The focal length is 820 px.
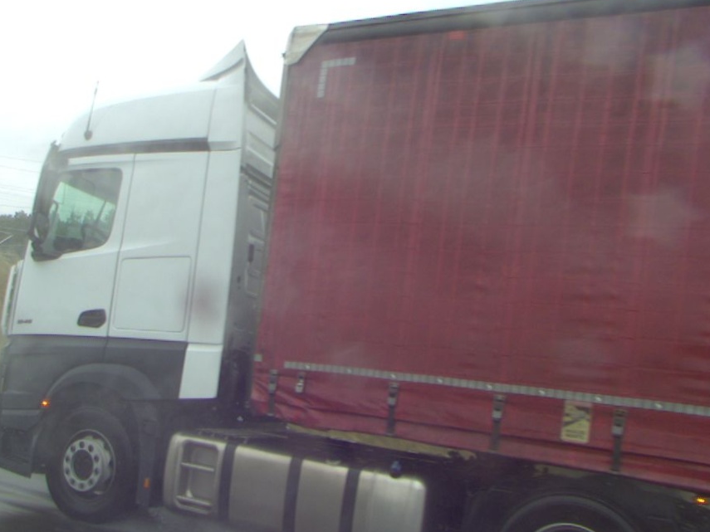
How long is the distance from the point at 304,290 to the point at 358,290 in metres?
0.43

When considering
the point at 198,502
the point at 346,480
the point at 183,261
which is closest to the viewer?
the point at 346,480

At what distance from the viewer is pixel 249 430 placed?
20.0 feet

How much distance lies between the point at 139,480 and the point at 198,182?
7.73 feet

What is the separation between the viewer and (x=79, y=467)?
6666 millimetres

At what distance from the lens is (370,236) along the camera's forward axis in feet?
19.4

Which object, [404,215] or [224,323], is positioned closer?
[404,215]

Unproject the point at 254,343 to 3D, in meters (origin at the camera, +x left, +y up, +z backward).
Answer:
(0.75, -0.56, -6.16)

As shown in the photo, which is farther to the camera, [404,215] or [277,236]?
[277,236]

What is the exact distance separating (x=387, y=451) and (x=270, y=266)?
161cm

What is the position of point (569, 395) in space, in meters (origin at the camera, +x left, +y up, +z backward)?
(-1.29, -0.77, -5.23)

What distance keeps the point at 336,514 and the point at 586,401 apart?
1.77m

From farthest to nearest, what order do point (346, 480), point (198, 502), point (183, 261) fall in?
point (183, 261), point (198, 502), point (346, 480)

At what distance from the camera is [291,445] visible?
5811 mm

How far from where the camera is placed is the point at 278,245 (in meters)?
6.23

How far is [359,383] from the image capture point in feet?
18.6

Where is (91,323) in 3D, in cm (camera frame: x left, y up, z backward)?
(225, -45, -681)

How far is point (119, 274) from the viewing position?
6.74 metres

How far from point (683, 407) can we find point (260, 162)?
3.35 meters

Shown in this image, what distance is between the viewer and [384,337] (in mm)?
5715

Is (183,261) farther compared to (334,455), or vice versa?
(183,261)

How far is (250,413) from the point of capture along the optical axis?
611 centimetres

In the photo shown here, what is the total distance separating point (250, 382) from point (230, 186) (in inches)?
59.0
